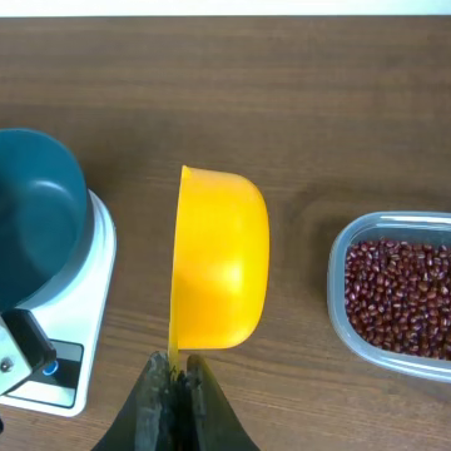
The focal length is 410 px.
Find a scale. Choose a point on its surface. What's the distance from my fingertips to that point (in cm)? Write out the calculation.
Where the fingertips would meet: at (182, 373), depth ≈ 9.5 cm
Scale: at (68, 315), depth ≈ 37.9 cm
Ahead = object depth - fingertip depth = 37.9 - 9.5 = 28.4 cm
Right of the fingertips ≈ -10.7 cm
Down from the fingertips ≈ 5.0 cm
Distance = √(ahead² + right² + down²) = √(28.4² + (-10.7)² + 5.0²) = 30.8 cm
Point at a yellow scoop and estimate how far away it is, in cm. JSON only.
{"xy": [221, 252], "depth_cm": 10.1}
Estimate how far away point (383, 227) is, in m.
0.32
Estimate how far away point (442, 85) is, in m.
0.44
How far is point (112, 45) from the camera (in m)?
0.53
